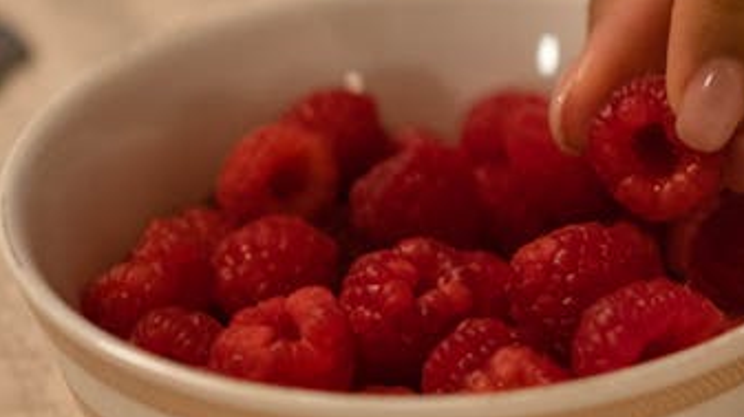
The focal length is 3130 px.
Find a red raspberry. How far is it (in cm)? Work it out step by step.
Pixel: (418, 301)
Opposite edges: (354, 334), (500, 259)
Size in pixels = sqrt((500 - 354)^2 + (334 - 259)^2) = 164 px
Physical size ≈ 2.2 cm
Distance = focal length * physical size / size in pixels = 3130 * 2.2 / 164 = 42.0 cm
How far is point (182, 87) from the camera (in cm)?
45.2
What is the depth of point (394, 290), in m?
0.417
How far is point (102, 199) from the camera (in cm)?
44.0
